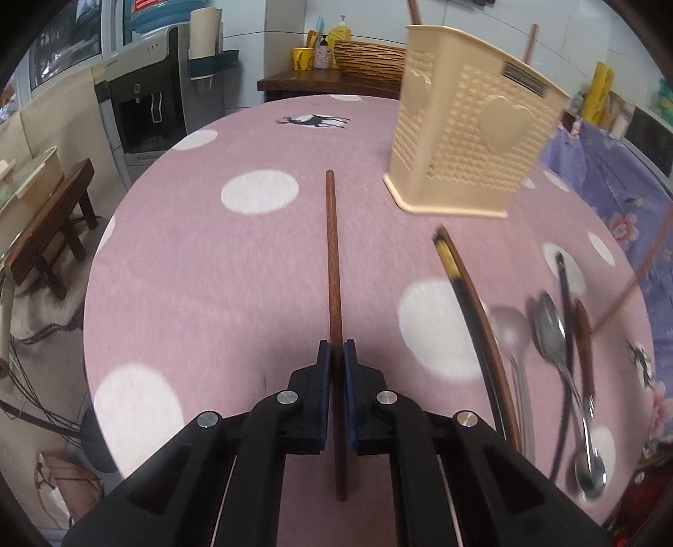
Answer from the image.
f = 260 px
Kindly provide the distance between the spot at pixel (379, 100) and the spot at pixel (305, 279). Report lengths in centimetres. It's about 51.4 cm.
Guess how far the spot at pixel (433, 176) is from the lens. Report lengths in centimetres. The depth is 18.2 cm.
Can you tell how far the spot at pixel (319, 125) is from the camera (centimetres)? I'd estimate 32.0 cm.
